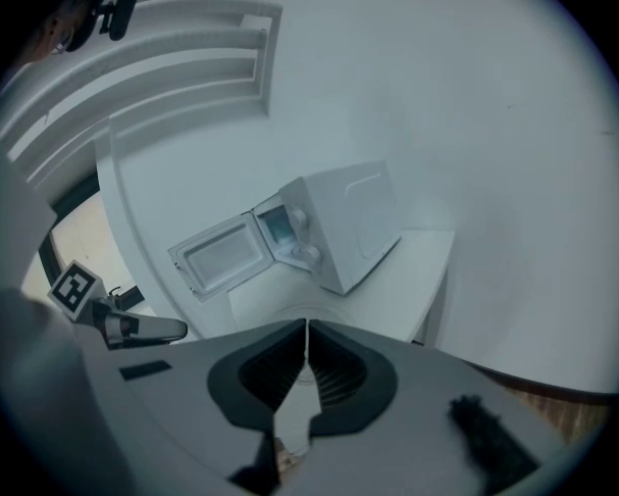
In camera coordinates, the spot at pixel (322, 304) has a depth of 0.32 m.
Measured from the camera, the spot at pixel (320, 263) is 0.31 m away.
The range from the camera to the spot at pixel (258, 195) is 0.83 m.
